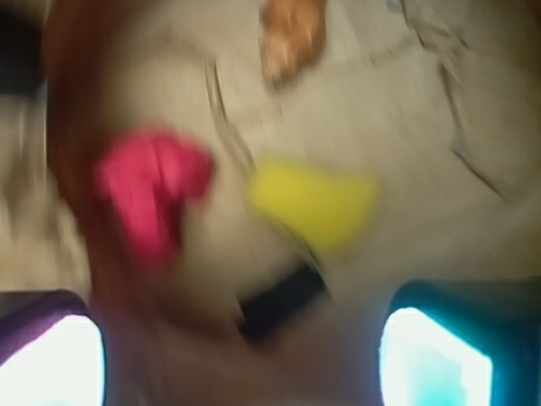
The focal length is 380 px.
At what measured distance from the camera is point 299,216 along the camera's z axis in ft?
0.521

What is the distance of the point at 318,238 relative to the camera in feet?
0.524

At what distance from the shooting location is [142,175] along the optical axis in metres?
0.146

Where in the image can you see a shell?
(297, 7)

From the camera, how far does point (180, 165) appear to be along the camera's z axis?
148 millimetres

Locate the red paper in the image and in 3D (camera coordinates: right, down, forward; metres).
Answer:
(154, 187), at (-0.045, -0.006, 0.147)

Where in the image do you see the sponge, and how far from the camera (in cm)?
(315, 203), 15.9 cm

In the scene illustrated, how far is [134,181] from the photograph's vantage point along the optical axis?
145mm

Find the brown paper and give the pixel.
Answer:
(361, 71)
